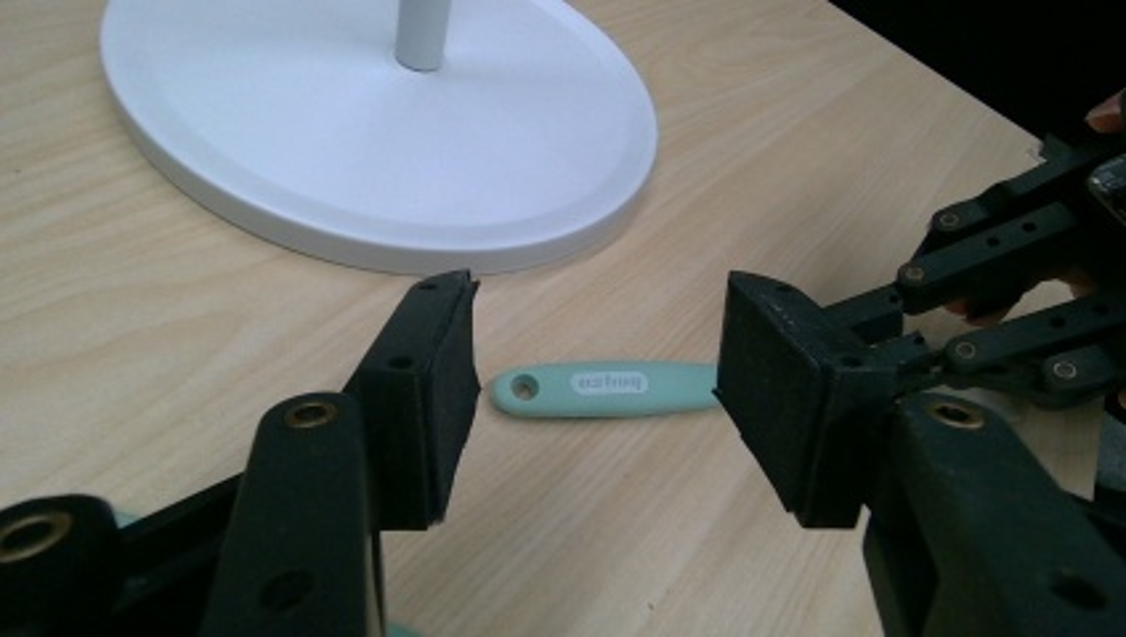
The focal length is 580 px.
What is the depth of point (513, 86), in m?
0.24
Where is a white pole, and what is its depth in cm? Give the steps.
Pixel: (412, 33)
Endpoints: (397, 32), (444, 36)
Size in pixels = sqrt((444 - 397)^2 + (36 - 32)^2) = 47 px
Actual size: about 1.8 cm
Distance = focal length * actual size / size in pixels = 580 * 1.8 / 47 = 22.2 cm
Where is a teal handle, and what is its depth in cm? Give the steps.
Pixel: (598, 388)
Endpoints: (604, 362), (604, 415)
Size in pixels = 415 - 362 = 53 px
Actual size: about 1.6 cm
Distance = focal length * actual size / size in pixels = 580 * 1.6 / 53 = 17.5 cm
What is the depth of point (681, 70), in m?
0.32
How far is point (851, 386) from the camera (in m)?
0.07
